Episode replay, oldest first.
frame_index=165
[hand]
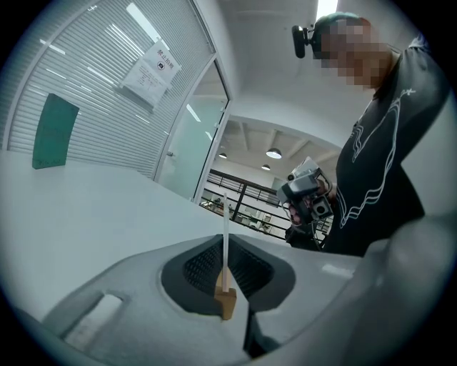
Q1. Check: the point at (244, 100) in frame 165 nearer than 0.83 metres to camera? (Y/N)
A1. N

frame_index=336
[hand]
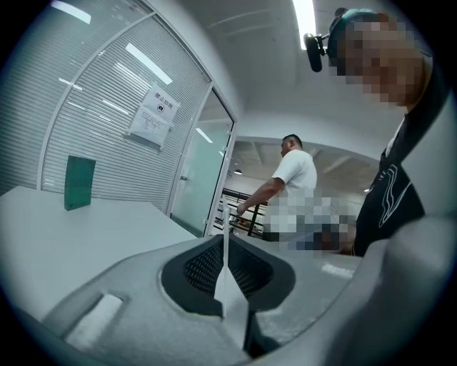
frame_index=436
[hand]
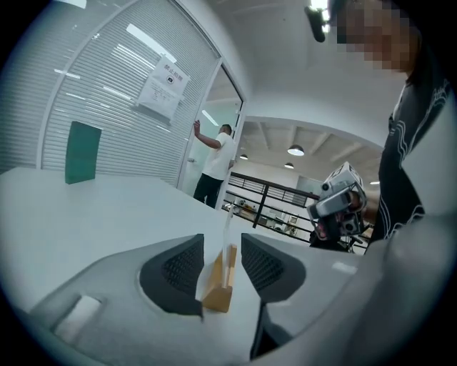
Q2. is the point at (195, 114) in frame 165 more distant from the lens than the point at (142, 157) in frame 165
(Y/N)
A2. Y

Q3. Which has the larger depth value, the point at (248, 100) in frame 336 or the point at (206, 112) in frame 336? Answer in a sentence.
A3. Comparing how far the point at (248, 100) in frame 336 and the point at (206, 112) in frame 336 are from the camera, the farther is the point at (248, 100) in frame 336.

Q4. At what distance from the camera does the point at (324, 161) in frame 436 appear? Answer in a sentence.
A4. Looking through the camera, the point at (324, 161) in frame 436 is about 4.55 metres away.

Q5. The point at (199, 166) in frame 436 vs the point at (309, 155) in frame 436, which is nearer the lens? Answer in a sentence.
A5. The point at (199, 166) in frame 436 and the point at (309, 155) in frame 436 differ in depth, and the closer of them is the point at (199, 166) in frame 436.

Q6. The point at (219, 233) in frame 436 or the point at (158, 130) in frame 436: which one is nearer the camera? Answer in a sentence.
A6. Weighing the point at (219, 233) in frame 436 against the point at (158, 130) in frame 436 for camera distance, the nearer is the point at (219, 233) in frame 436.

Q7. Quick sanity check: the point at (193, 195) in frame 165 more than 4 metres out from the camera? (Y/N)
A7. N

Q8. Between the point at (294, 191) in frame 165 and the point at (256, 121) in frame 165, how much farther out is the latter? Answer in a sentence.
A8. Subtracting the depth of the point at (294, 191) in frame 165 from that of the point at (256, 121) in frame 165 gives 1.70 metres.

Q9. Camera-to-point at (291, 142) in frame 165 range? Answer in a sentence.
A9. The distance between the camera and the point at (291, 142) in frame 165 comes out to 4.11 metres.

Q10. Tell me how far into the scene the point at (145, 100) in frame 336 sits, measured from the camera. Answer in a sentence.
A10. The distance between the lens and the point at (145, 100) in frame 336 is 0.61 metres.

